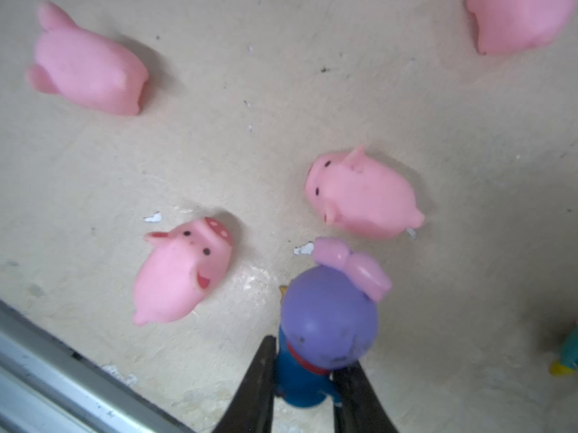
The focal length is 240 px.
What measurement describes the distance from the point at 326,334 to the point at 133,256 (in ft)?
0.382

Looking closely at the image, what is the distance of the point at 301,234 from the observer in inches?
4.80

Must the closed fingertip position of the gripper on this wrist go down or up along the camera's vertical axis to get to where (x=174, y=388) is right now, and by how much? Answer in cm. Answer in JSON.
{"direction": "down", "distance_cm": 3.6}

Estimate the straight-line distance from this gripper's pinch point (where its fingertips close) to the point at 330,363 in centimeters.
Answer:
3.2

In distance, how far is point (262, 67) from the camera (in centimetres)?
12.1

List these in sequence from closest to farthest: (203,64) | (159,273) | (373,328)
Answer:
1. (373,328)
2. (159,273)
3. (203,64)

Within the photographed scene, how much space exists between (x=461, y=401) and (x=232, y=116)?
0.568 ft

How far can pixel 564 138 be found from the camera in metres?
0.103

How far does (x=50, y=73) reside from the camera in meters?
0.110

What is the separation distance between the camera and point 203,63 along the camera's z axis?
0.125m

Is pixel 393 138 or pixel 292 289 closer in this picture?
pixel 292 289

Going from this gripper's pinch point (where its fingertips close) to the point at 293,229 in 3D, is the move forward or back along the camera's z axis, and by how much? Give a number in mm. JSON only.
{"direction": "forward", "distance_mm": 27}

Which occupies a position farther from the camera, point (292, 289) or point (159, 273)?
point (159, 273)

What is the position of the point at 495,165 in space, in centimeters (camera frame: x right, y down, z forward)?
(9.7, -2.2, 10.8)

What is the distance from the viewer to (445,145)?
110mm

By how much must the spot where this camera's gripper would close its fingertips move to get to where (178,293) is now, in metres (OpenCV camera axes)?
(-0.050, -0.019, 0.009)

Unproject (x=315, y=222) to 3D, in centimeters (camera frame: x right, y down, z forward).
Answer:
(1.3, 0.3, 12.1)

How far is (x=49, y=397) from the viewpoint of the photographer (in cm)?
14.9

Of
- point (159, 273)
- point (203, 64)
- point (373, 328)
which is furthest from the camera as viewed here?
point (203, 64)

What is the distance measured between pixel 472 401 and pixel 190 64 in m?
0.209

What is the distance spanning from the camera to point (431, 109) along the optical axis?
0.363 feet

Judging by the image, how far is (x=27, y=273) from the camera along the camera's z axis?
0.474ft

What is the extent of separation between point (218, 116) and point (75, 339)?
5.41 inches

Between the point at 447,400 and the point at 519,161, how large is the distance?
0.113 metres

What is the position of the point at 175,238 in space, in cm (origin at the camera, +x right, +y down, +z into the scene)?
(-4.7, 0.9, 10.6)

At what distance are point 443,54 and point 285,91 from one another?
7.6 cm
